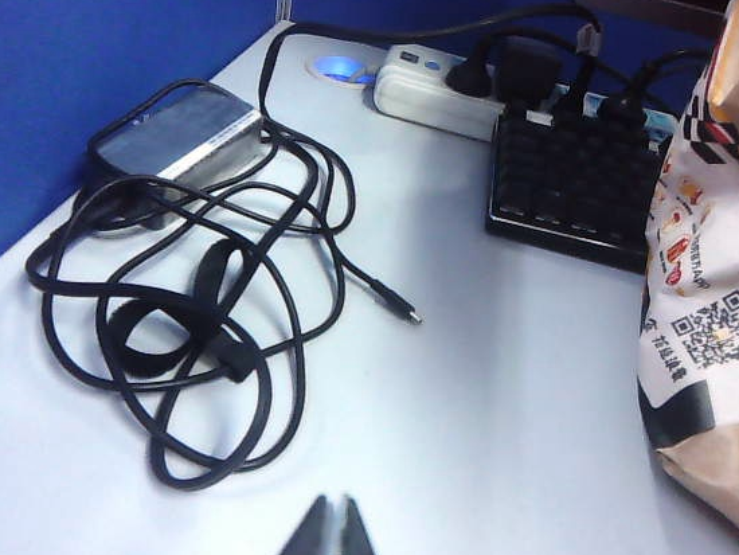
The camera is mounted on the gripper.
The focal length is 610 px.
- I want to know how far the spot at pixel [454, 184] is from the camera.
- 43.2 centimetres
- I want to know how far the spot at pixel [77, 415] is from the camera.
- 24.0 centimetres
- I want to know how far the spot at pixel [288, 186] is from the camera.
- 38.8 centimetres
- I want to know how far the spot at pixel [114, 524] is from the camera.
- 21.2 centimetres
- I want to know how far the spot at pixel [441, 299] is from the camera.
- 33.3 centimetres
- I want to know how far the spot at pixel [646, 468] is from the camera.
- 27.1 centimetres
